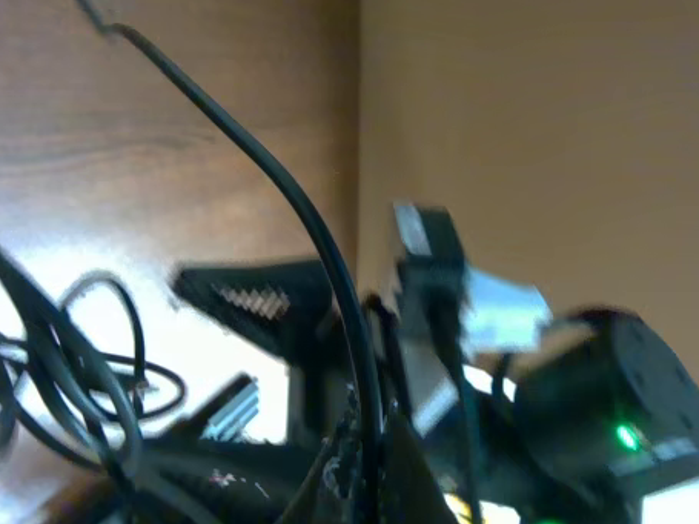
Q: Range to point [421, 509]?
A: 0.060 metres.
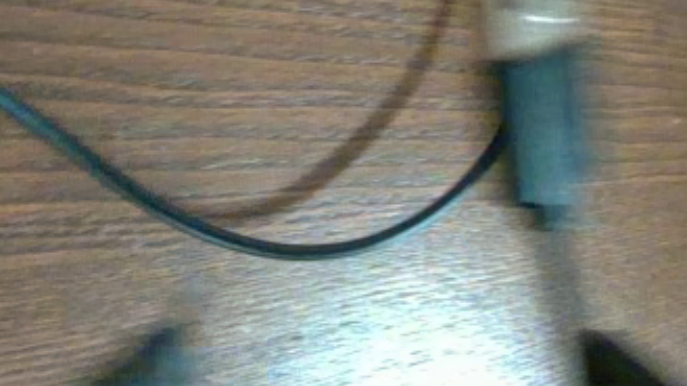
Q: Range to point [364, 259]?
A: 0.169 metres.
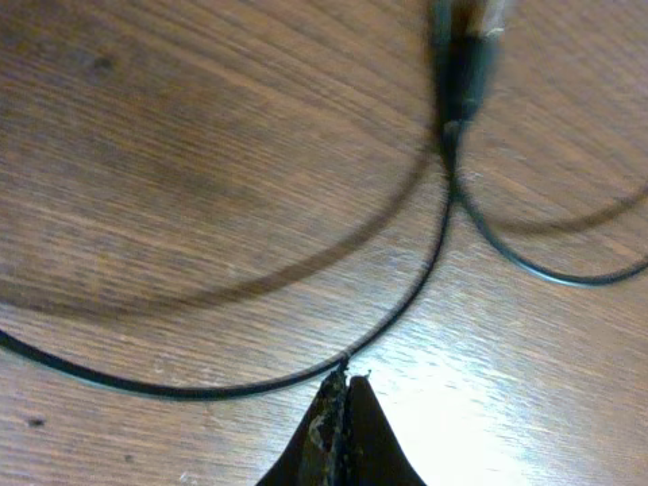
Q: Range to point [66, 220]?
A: 0.120 metres.
